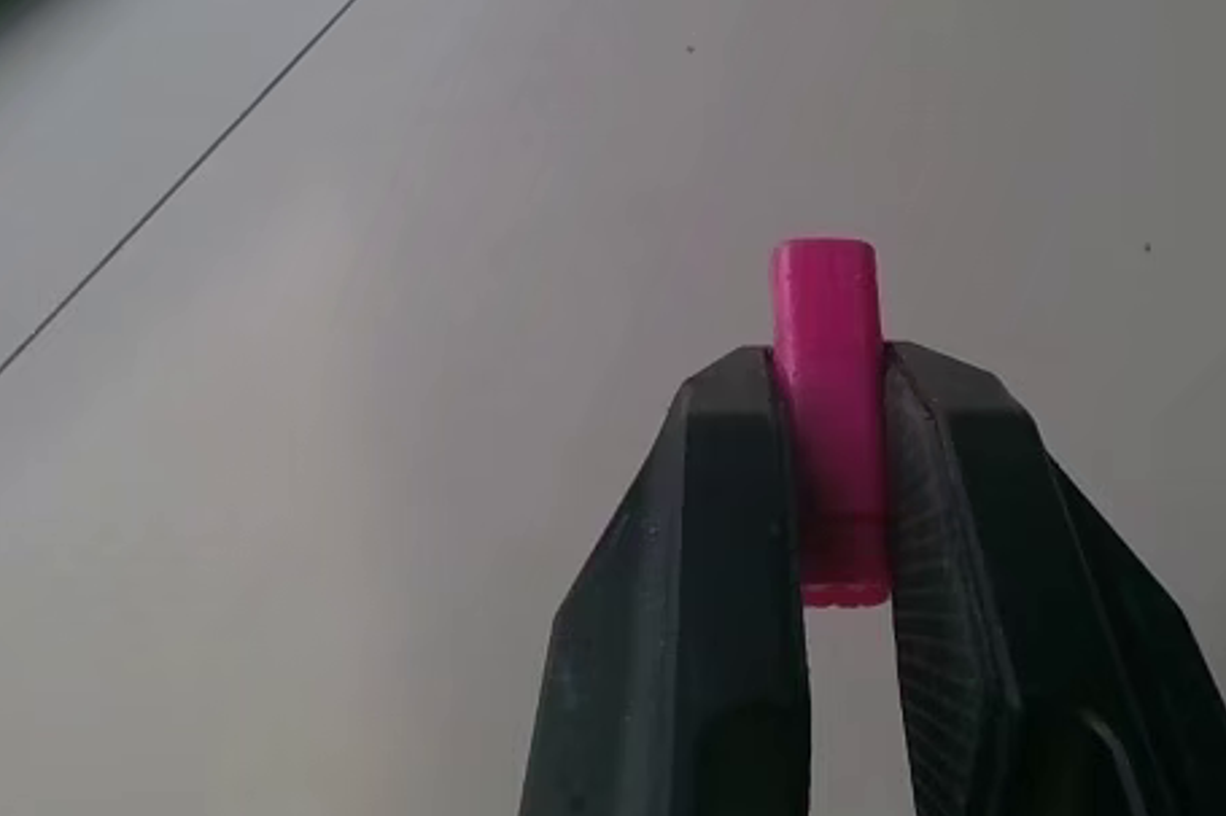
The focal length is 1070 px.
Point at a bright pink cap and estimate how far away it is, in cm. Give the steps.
Location: (823, 278)
Edges: (824, 239), (837, 603)
Size in pixels = √((837 - 824)² + (603 - 239)²) = 364 px
Actual size ≈ 3.3 cm
Depth = focal length · actual size / size in pixels = 1070 · 3.3 / 364 = 9.7 cm
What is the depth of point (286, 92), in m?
0.209
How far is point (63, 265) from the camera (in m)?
0.189
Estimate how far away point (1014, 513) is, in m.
0.069
